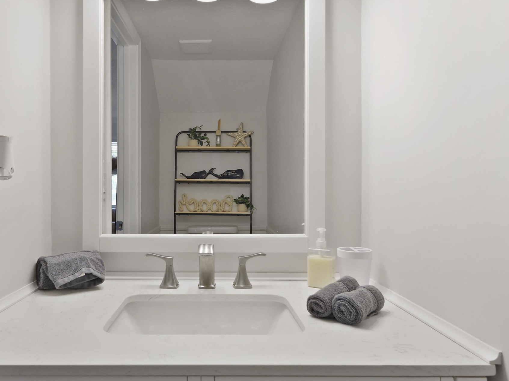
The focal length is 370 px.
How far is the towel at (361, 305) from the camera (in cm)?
81.4
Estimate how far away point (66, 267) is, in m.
1.052
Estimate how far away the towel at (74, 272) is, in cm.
109.6
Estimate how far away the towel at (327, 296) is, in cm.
87.3
